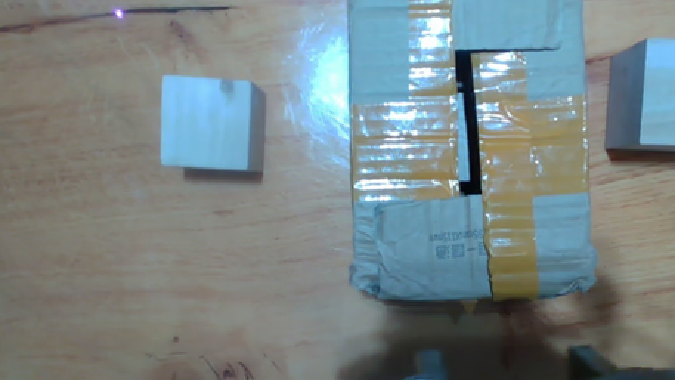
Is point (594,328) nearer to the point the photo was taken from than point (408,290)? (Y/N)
N

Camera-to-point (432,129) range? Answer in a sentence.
Point (432,129) lies at roughly 30.9 cm from the camera.

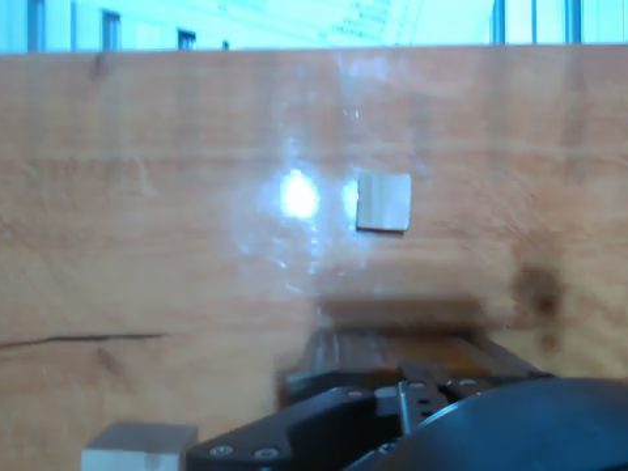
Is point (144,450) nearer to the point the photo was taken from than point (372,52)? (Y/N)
Y

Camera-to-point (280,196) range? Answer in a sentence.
Point (280,196) lies at roughly 35.0 cm from the camera.

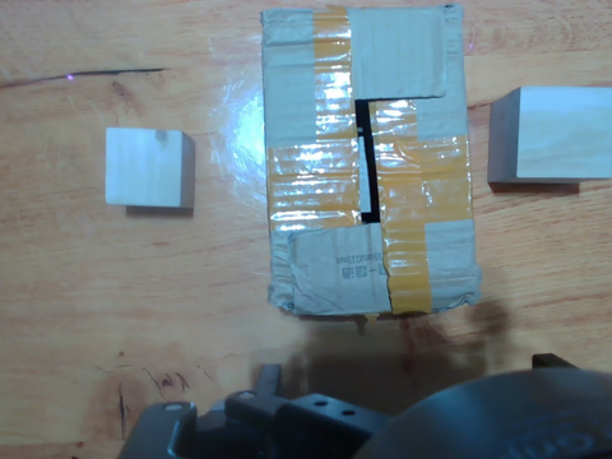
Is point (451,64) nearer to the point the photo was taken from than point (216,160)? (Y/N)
Y

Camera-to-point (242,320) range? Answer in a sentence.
Point (242,320) lies at roughly 42.9 cm from the camera.

